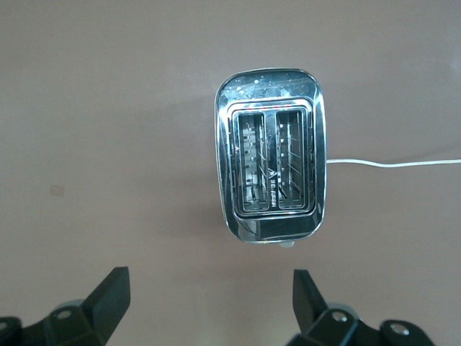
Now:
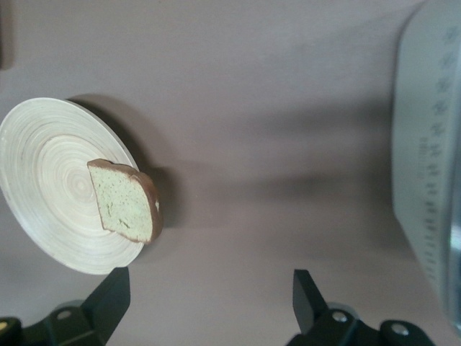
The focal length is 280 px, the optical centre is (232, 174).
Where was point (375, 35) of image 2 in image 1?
[210, 102]
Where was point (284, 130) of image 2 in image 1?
[165, 151]
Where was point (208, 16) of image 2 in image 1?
[118, 83]
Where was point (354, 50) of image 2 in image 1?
[200, 109]
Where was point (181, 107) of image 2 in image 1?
[98, 135]
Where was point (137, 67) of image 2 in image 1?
[68, 108]
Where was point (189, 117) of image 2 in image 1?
[104, 142]
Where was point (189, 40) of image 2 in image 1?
[105, 95]
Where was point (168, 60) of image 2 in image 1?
[90, 106]
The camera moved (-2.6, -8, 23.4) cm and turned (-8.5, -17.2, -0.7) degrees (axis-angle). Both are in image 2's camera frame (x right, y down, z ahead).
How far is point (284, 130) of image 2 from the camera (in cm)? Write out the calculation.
Same point in image 1: (165, 151)
Lens distortion: small
Corrected for the turn = (165, 151) rotated by (8.5, 17.2, 0.7) degrees = (250, 109)
Disparity in x = 250 - 284 = -34 px
Pixels from centre = 250 - 232 = 18 px
Depth = (focal length * move right - pixels from centre * move ahead) / disparity = (280 * (-2.6) - 18 * 23.4) / (-34) = (-728 - 421.2) / (-34) = -1149.2 / (-34) = 33.8 cm
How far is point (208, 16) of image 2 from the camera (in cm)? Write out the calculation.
Same point in image 1: (118, 83)
Lens distortion: small
Corrected for the turn = (118, 83) rotated by (8.5, 17.2, 0.7) degrees = (205, 42)
Disparity in y = 42 - 16 = 26 px
Pixels from centre = 42 - 174 = -132 px
Depth = (focal length * move down - pixels from centre * move ahead) / disparity = (280 * (-8) - (-132) * 23.4) / 26 = (-2240 - (-3088.8)) / 26 = 848.8 / 26 = 32.6 cm
